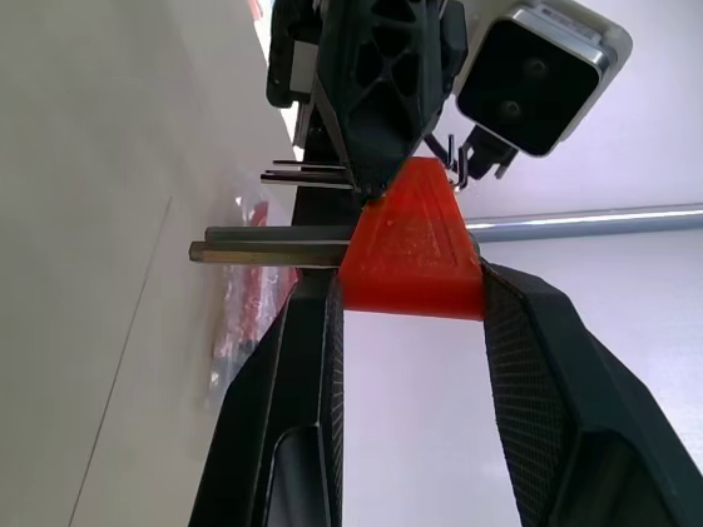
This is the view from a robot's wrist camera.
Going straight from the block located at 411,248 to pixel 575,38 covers four inches.
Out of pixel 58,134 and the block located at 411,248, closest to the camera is the block located at 411,248.
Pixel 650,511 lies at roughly two inches from the camera.
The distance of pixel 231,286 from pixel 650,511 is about seventeen inches.
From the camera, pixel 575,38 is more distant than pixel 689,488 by four inches.
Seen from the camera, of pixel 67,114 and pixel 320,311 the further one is pixel 67,114.
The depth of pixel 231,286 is eighteen inches.
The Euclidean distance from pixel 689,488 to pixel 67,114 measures thirteen inches.
